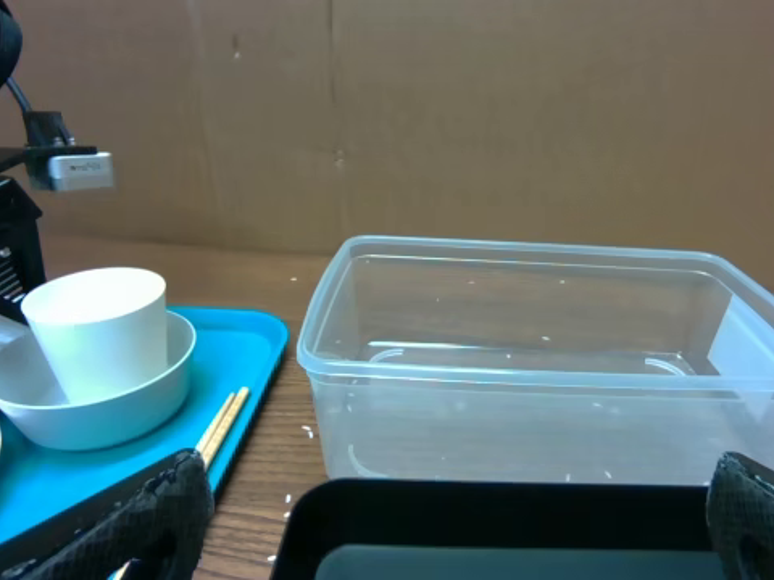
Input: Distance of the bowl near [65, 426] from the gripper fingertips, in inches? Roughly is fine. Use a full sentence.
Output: The distance separating the bowl near [65, 426] from the fingertips is 13in.
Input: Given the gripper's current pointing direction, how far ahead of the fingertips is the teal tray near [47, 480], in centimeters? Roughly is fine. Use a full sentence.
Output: The gripper's remaining advance to be level with the teal tray near [47, 480] is 16cm.
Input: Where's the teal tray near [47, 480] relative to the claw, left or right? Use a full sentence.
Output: Relative to my fingers, the teal tray near [47, 480] is on my left.
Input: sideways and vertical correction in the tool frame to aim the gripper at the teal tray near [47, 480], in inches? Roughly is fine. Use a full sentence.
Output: The alignment correction needed for the teal tray near [47, 480] in gripper coordinates is 10in left and 6in down.
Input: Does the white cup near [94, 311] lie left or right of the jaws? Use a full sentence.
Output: The side of the gripper that the white cup near [94, 311] is on is the left.
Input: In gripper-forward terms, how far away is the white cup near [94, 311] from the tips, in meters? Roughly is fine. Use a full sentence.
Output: The approach-axis offset between the TCP and the white cup near [94, 311] is 0.23m.
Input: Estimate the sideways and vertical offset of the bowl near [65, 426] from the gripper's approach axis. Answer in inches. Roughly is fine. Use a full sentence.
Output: To line the gripper up with the bowl near [65, 426] in its own frame, it should move 9in left and 5in down.
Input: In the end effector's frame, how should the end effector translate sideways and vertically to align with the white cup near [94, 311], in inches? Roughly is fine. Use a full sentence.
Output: Aligning the claw with the white cup near [94, 311] in gripper coordinates takes 9in left and 3in down.
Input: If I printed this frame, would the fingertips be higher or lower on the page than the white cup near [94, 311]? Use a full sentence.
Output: The fingertips are lower in the frame.
